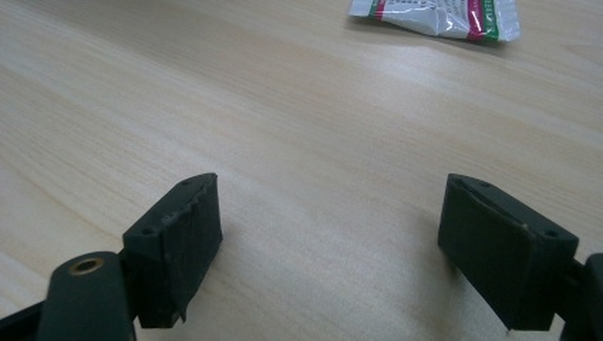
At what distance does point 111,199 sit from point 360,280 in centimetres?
9.1

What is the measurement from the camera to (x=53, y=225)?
0.347ft

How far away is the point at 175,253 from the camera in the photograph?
0.064 m

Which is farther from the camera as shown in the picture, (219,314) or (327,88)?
(327,88)

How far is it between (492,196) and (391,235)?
0.126ft

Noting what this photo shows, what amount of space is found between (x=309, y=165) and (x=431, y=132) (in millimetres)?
53

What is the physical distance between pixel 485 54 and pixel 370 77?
0.061 meters

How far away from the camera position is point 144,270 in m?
0.061

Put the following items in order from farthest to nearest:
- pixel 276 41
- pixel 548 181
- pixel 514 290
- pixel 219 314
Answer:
pixel 276 41
pixel 548 181
pixel 219 314
pixel 514 290

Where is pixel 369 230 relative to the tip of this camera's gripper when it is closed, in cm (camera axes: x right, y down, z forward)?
(1.4, 1.4, -0.7)

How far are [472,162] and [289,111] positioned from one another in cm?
7.6

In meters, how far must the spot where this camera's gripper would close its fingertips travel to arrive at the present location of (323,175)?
0.006

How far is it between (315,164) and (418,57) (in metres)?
0.080

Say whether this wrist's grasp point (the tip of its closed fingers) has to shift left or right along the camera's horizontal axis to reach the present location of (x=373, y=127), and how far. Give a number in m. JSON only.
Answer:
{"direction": "right", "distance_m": 0.021}

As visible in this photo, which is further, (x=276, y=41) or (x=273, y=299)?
(x=276, y=41)

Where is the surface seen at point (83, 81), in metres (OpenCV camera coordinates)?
(-0.100, -0.041, 0.142)

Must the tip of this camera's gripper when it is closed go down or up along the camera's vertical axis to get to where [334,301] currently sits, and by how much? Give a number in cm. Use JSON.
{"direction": "down", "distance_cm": 3.3}

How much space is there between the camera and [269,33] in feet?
0.522

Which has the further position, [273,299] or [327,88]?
[327,88]

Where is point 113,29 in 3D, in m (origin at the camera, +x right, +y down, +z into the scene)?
(-0.099, -0.075, 0.162)

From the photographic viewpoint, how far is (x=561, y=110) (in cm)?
13.3

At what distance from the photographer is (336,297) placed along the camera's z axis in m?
0.094

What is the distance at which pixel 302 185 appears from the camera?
0.373 feet

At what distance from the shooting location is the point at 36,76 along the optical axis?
144 millimetres

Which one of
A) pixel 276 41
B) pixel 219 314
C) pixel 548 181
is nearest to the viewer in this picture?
pixel 219 314

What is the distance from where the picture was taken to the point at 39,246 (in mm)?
102

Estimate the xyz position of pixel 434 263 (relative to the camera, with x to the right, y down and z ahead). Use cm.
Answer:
(4.3, 3.0, 10.0)
